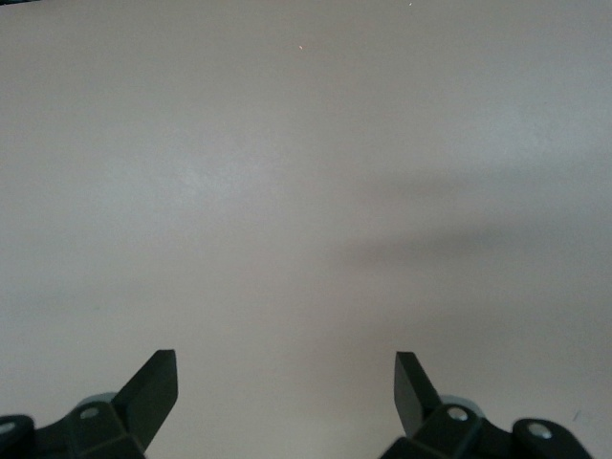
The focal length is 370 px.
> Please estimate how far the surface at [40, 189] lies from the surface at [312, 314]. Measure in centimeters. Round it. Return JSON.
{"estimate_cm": 45}
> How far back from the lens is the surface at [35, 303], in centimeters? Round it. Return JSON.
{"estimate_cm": 58}
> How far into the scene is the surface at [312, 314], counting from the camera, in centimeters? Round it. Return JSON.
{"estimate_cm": 56}
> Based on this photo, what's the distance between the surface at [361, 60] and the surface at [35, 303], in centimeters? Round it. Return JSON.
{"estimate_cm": 62}
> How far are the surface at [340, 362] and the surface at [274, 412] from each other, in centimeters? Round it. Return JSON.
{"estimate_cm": 13}
